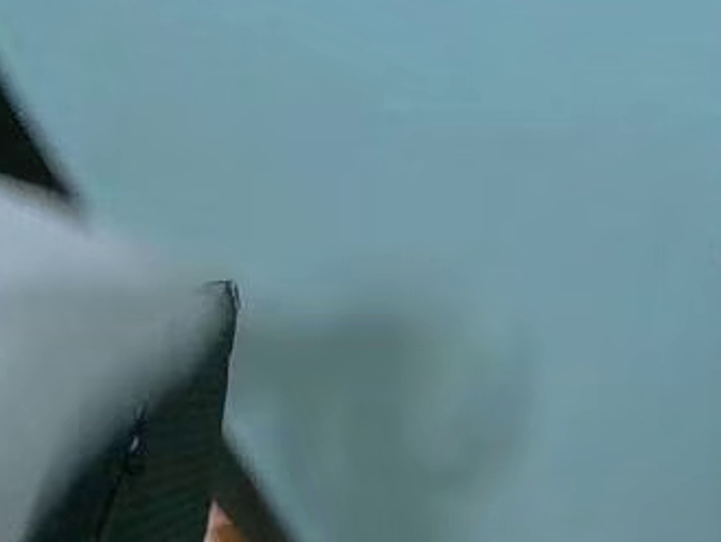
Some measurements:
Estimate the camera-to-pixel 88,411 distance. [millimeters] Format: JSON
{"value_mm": 88}
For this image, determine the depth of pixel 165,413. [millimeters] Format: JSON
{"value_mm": 89}
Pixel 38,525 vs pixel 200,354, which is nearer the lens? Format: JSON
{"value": "pixel 38,525"}
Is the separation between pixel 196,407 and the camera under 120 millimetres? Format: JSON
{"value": true}
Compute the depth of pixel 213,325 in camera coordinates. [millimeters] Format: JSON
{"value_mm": 104}
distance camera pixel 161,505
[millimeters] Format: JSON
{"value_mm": 87}
